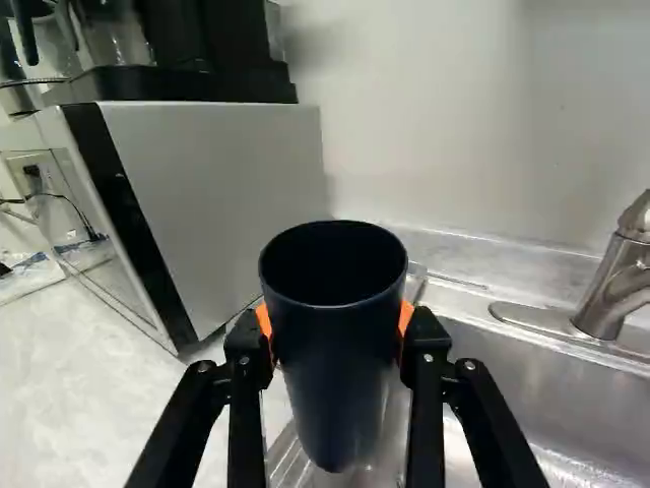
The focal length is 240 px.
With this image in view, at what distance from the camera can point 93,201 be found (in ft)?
0.725

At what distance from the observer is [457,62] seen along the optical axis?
1.239 feet

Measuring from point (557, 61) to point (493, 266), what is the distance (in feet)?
1.053

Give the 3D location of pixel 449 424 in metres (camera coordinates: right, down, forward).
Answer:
(0.174, 0.256, 0.363)

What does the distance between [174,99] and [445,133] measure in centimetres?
41.2

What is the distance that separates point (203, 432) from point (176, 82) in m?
0.343

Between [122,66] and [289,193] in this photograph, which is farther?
[289,193]

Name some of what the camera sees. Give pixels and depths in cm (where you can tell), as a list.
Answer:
- dark blue cup [340,386]: 12.0 cm
- shiny tray [391,432]

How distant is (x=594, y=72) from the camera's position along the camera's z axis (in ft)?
1.008

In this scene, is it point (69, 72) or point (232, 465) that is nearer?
point (232, 465)

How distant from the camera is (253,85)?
359 millimetres

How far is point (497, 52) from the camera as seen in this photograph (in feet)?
1.146

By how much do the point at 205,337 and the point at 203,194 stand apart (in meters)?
0.199

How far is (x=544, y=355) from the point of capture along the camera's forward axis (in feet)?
1.130

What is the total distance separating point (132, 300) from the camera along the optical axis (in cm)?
32.6

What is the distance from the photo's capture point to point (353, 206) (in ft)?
1.907

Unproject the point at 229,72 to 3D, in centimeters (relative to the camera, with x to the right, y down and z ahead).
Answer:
(-14.2, -24.7, 32.6)
